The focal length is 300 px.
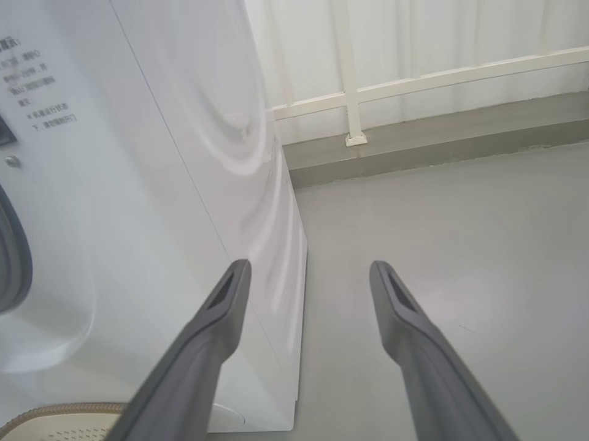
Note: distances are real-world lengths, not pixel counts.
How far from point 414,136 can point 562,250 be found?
1.946ft

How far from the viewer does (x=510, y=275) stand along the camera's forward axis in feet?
1.834

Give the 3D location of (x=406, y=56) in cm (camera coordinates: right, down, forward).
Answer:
(36.0, -53.1, 99.6)

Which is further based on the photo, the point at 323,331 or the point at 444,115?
the point at 444,115

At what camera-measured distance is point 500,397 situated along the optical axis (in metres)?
0.392

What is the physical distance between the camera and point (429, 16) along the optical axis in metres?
0.932

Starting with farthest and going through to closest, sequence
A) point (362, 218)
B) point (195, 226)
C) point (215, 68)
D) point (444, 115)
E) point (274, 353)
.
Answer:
point (444, 115), point (362, 218), point (274, 353), point (215, 68), point (195, 226)

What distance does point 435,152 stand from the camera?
3.159 ft

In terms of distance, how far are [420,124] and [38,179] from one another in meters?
1.159

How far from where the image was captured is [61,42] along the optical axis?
0.154 meters

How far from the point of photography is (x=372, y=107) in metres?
1.166

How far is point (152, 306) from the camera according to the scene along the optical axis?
0.845ft

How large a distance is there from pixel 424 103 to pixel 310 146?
0.457m

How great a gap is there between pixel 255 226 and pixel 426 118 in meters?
1.017

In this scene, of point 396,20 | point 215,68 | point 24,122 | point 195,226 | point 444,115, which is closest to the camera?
point 24,122

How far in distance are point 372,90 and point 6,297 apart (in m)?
1.050

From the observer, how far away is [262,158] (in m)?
0.470

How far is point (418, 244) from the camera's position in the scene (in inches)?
27.31

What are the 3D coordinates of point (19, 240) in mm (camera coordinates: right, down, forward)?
(-237, 17, 255)

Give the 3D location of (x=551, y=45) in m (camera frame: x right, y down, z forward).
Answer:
(0.793, -0.544, 0.916)

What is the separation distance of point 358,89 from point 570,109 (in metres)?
0.680

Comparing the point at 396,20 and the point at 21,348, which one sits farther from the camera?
the point at 396,20

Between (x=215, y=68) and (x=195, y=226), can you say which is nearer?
(x=195, y=226)
